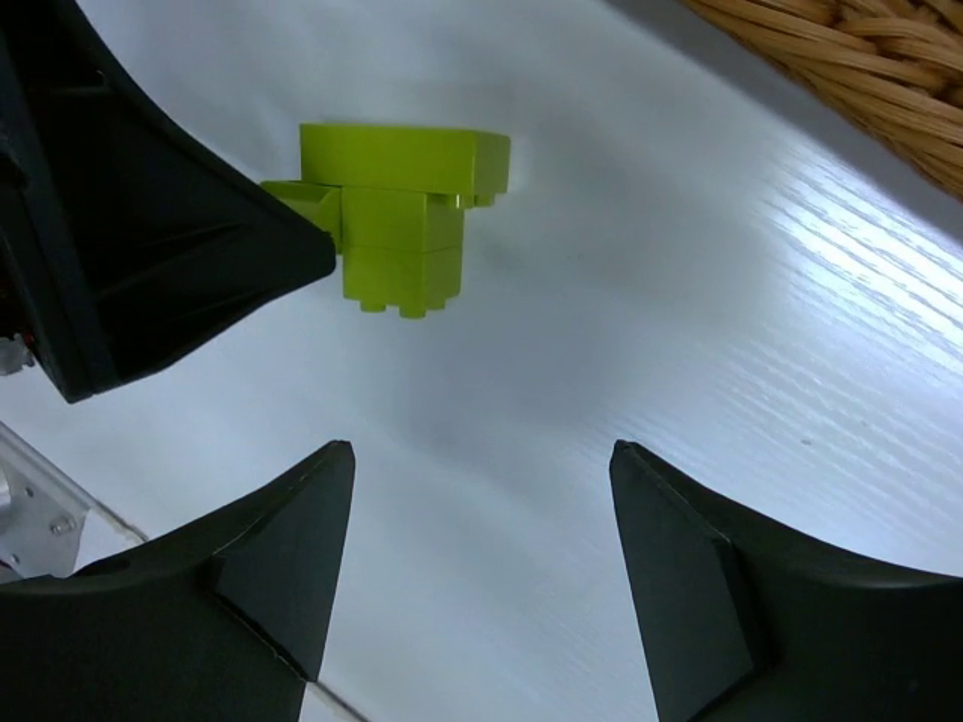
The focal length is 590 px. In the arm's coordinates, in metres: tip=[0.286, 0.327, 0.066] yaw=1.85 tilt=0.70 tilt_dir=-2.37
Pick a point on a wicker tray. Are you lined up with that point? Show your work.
Wicker tray: at (880, 59)
Where the gripper would land if it went straight down: (560, 378)
Error right in the image: about 0.077 m
Error up in the image: about 0.088 m
Image right, in the arm's axes = (cos(yaw), sin(yaw)) = (cos(1.85), sin(1.85)) = (-0.276, 0.961)
Image up, in the arm's axes = (-sin(yaw), cos(yaw)) = (-0.961, -0.276)
Move = error right * image right + error up * image up = 0.077 * (-0.276, 0.961) + 0.088 * (-0.961, -0.276) = (-0.106, 0.050) m
Target = tip + move = (0.286, 0.327) + (-0.106, 0.050) = (0.180, 0.377) m
Distance to move = sqrt((-0.106)^2 + 0.050^2) = 0.117 m
Lined up (within 0.02 m)? 0.117 >= 0.02, so no
